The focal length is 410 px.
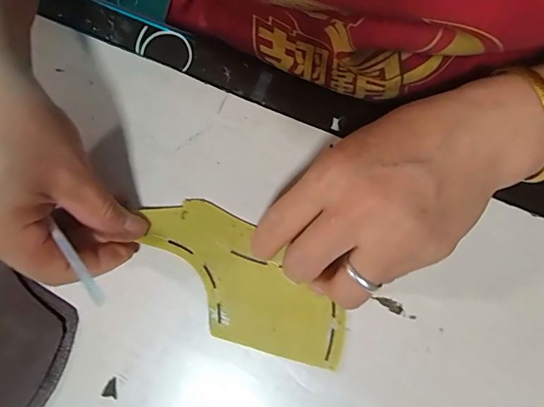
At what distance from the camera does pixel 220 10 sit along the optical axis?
0.805ft

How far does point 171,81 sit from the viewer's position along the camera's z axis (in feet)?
0.899

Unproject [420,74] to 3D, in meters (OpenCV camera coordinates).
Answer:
(0.098, -0.086, 0.262)

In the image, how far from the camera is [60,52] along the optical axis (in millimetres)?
275

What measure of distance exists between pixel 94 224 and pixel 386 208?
0.154 m

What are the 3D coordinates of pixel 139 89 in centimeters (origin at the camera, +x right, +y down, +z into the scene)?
(-9.1, -7.9, 27.3)

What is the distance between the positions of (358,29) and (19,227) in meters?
0.199

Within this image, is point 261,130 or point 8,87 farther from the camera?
point 261,130

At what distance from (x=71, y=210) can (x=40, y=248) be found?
24mm

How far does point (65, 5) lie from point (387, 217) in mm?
281

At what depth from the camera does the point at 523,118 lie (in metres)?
0.198

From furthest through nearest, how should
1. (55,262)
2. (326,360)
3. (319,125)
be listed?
(319,125) → (326,360) → (55,262)

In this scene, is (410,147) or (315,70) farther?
(315,70)

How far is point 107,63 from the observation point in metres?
0.276

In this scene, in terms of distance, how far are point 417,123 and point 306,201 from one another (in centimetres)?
6.7

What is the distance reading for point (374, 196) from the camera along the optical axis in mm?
190

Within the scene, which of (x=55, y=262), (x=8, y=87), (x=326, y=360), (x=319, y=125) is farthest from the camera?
(x=319, y=125)

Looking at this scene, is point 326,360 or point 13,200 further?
point 326,360

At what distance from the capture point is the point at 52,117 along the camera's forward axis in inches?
7.87

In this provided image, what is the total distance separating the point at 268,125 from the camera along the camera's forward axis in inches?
10.68

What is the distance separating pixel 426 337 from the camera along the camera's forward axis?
254 millimetres

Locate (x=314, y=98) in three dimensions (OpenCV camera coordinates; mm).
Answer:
(30, -75, 282)

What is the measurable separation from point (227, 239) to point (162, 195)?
5.2 cm
